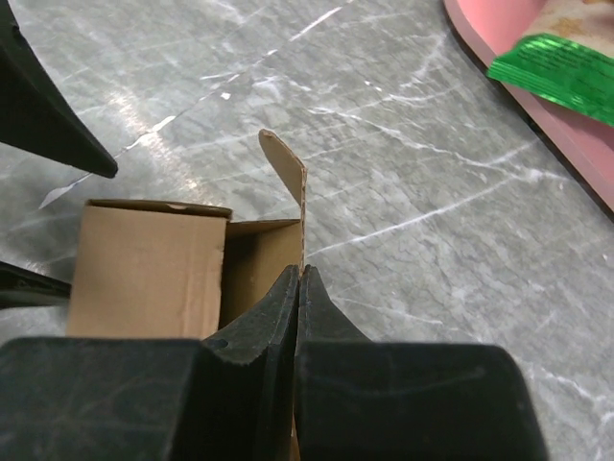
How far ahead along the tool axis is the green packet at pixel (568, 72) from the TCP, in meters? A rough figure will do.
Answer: 0.20 meters
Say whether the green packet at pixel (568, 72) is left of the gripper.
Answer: no
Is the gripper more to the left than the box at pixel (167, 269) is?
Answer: no
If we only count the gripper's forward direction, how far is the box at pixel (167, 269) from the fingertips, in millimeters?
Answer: 9 millimeters
